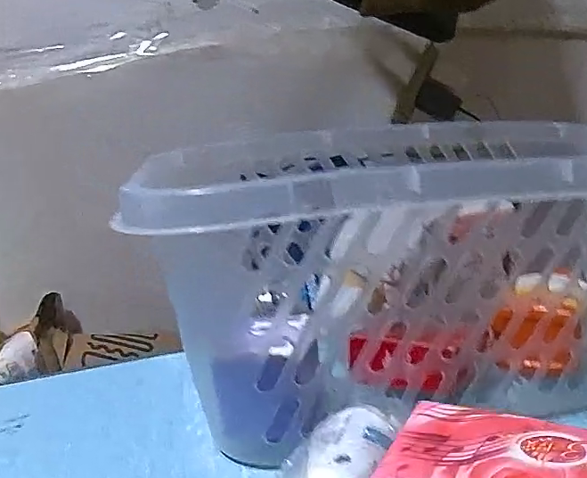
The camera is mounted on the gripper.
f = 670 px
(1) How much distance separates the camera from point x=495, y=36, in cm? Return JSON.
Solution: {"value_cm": 105.7}
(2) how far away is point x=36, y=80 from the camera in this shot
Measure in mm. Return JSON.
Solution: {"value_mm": 1015}
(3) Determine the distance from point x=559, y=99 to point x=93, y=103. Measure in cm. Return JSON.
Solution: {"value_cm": 78.3}
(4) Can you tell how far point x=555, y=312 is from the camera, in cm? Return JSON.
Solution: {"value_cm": 28.0}
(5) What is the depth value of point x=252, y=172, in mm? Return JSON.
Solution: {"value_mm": 415}
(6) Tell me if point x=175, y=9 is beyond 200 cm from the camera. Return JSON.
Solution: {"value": false}
